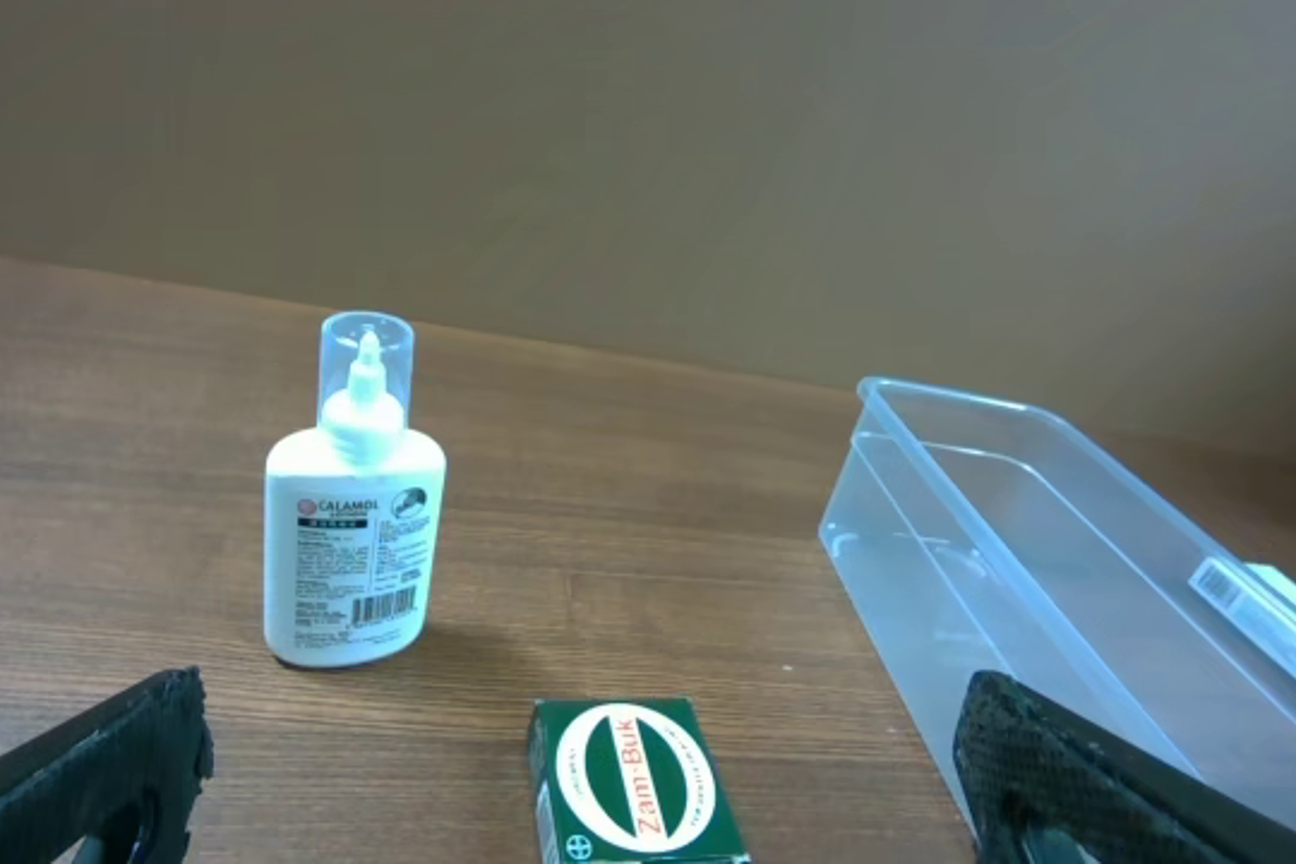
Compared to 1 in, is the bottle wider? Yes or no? yes
